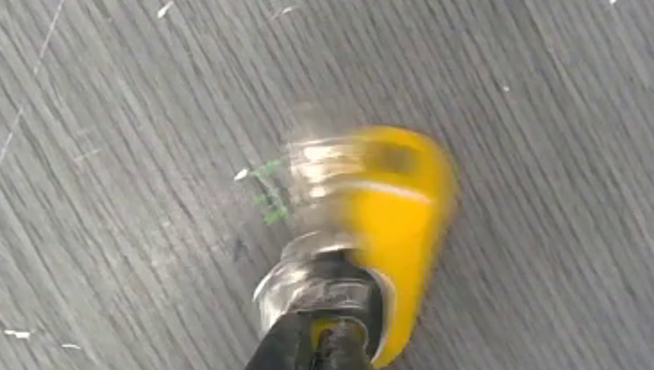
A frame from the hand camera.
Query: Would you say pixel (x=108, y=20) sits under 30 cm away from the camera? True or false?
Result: True
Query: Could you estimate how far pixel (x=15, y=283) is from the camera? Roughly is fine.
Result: Approximately 15 cm
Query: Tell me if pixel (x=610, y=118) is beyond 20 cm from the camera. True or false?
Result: False
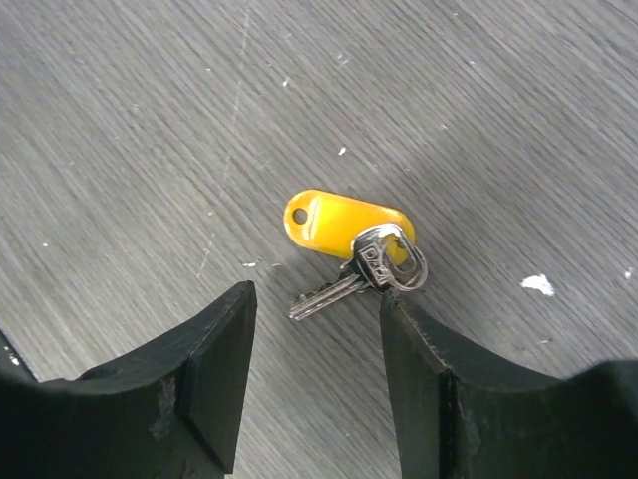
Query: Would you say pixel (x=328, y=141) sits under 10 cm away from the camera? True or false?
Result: False
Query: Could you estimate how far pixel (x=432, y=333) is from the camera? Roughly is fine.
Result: Approximately 10 cm
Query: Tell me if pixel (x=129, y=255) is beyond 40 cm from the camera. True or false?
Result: False
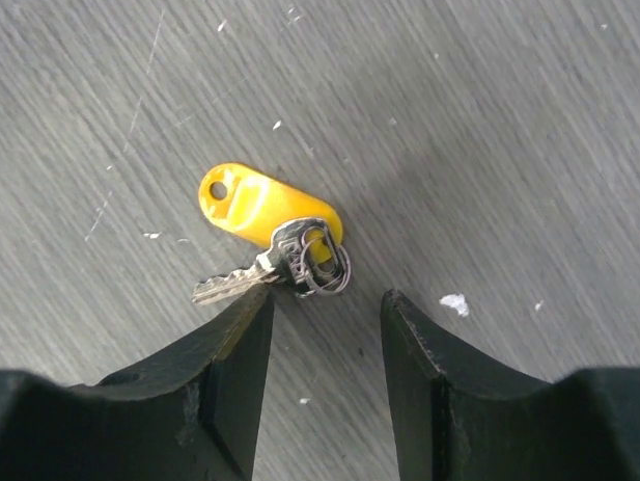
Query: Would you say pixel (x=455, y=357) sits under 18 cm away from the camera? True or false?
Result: True
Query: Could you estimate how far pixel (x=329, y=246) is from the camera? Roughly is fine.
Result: Approximately 15 cm
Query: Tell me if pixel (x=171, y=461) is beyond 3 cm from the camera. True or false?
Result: True
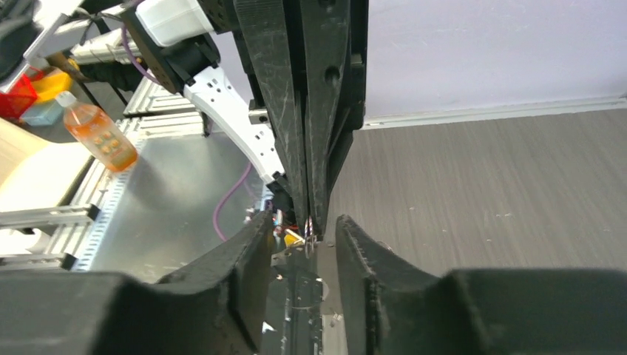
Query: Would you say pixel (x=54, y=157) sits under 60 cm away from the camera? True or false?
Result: False
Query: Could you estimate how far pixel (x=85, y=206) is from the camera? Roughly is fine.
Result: Approximately 69 cm
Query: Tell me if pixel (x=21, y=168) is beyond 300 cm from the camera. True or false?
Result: False
